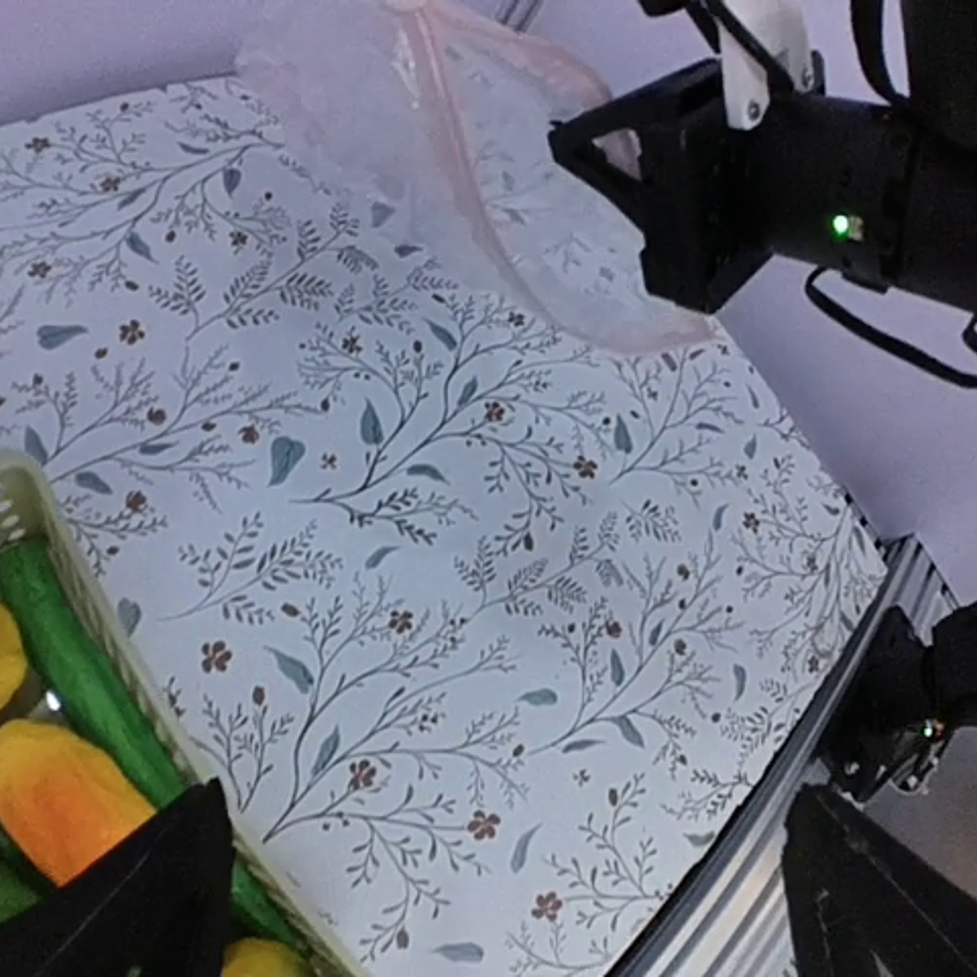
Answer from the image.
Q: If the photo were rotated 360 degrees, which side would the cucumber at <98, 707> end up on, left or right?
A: left
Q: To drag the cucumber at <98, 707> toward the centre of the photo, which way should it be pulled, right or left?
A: right
